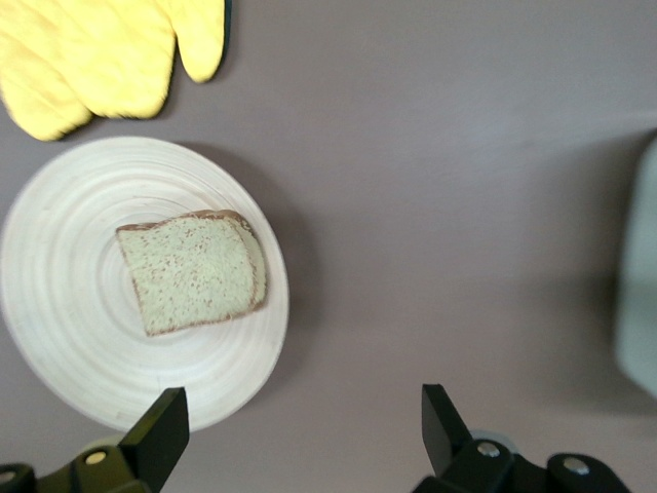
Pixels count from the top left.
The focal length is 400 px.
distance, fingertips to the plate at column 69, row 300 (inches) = 15
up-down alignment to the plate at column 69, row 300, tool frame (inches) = 1 down
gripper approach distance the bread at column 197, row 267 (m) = 0.23
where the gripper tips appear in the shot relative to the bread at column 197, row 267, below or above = below
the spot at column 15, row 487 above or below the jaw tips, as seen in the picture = below
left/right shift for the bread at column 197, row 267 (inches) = 5 to the left
